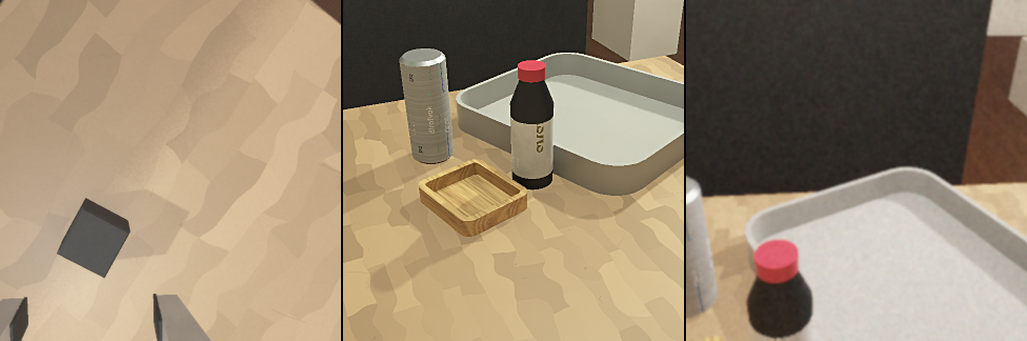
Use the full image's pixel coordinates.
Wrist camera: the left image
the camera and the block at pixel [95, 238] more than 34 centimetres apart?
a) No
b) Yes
a) No
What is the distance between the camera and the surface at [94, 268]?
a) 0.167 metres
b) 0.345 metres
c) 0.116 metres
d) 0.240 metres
d) 0.240 metres
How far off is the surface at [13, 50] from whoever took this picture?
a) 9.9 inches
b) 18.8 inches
a) 9.9 inches
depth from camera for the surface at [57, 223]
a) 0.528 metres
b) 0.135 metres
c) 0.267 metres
c) 0.267 metres
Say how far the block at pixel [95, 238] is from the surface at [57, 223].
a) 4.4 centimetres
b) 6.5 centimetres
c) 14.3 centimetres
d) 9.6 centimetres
a) 4.4 centimetres
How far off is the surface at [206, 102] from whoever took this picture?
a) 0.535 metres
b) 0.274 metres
b) 0.274 metres
